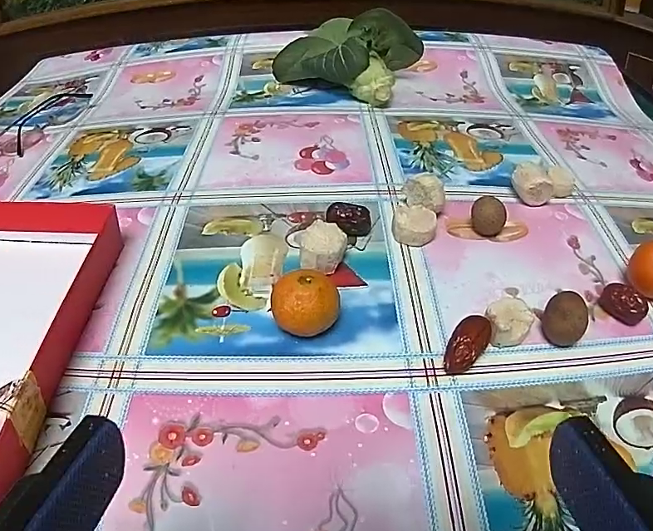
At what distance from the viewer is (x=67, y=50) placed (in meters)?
1.19

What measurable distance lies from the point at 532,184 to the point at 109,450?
0.981ft

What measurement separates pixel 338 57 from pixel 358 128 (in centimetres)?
8.6

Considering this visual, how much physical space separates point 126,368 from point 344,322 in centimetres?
10.7

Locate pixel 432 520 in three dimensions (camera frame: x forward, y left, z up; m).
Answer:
(0.168, -0.038, -0.093)

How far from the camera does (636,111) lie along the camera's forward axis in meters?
0.50

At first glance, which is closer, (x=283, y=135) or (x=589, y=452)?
(x=589, y=452)

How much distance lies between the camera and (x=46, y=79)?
54.7 cm

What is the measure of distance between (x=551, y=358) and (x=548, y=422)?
38mm

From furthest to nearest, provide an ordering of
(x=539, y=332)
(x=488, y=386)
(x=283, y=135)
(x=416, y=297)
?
(x=283, y=135)
(x=416, y=297)
(x=539, y=332)
(x=488, y=386)

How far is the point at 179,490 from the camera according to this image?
177mm

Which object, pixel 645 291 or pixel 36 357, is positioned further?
pixel 645 291

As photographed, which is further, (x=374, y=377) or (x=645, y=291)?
(x=645, y=291)

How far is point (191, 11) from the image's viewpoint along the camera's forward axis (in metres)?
1.15

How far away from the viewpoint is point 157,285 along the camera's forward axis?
0.882 ft

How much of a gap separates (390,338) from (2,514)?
19.3cm

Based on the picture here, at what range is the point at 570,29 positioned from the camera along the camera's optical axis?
1192 millimetres

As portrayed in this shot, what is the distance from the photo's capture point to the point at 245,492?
178 mm

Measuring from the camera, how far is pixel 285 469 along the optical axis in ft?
0.61

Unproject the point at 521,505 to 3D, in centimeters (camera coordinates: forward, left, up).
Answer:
(17.0, -7.4, -9.1)

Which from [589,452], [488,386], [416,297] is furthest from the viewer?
[416,297]

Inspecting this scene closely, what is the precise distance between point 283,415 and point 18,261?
19.6cm

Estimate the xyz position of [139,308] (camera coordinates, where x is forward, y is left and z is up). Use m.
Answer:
(0.255, 0.097, -0.022)
